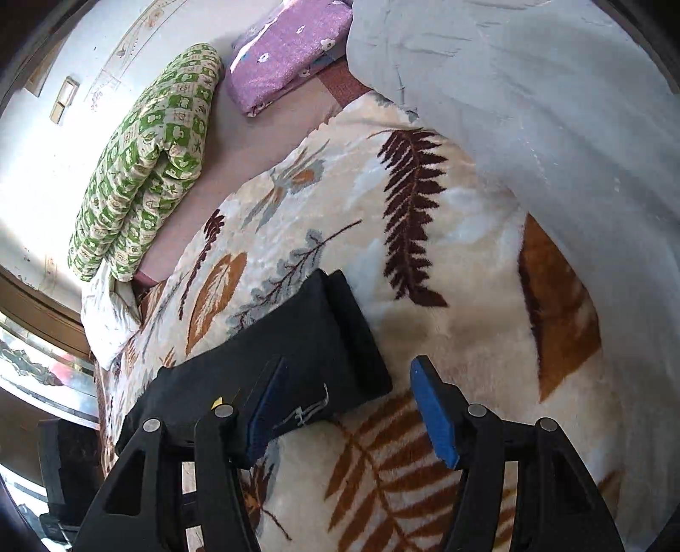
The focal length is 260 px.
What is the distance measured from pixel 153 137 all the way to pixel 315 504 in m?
0.453

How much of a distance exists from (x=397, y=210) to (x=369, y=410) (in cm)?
15.1

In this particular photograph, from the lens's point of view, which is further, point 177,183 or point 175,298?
point 175,298

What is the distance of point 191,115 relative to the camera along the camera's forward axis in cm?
28.4

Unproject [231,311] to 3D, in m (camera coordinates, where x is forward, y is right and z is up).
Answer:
(0.287, -0.136, -0.022)

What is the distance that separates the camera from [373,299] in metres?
0.181

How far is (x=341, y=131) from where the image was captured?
32.4 centimetres

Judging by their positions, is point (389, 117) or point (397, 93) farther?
point (389, 117)

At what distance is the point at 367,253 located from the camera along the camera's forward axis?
20.2 centimetres

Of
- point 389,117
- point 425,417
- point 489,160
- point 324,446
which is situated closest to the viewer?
point 425,417

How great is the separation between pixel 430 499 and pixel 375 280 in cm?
14.8

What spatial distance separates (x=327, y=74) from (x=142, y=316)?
720mm

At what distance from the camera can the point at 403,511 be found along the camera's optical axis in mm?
104

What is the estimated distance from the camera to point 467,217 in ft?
0.540

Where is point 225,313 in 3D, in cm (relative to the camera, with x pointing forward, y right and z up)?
(29.3, -14.8, -2.6)

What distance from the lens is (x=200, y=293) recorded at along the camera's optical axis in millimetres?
367

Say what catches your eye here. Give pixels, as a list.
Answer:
- grey quilt [553, 106]

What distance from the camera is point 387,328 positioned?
165 mm
